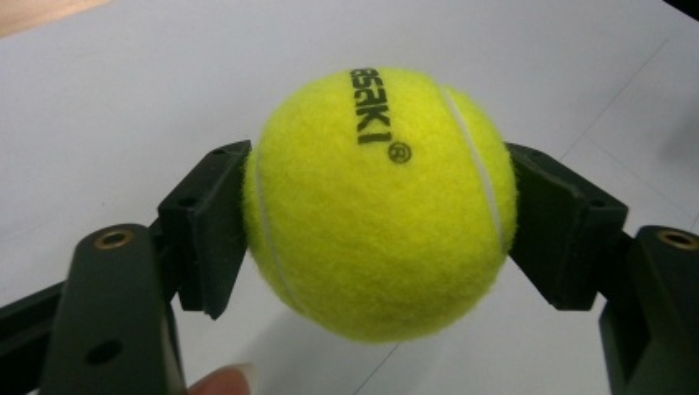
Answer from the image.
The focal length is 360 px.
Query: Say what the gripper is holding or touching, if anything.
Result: The gripper is holding a yellow tennis ball between its black jaws.
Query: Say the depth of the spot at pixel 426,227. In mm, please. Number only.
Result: 74
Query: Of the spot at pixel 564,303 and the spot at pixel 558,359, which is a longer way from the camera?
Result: spot at pixel 558,359
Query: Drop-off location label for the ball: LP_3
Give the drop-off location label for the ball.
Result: The drop-off location label for the ball is LP_3.
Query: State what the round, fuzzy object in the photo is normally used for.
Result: It is normally hit back and forth with rackets in a game of tennis.
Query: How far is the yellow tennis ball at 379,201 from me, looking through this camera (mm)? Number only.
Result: 74
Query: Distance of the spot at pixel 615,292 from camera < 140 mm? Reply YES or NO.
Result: YES
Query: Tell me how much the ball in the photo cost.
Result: I can't tell what the ball cost from a photo.
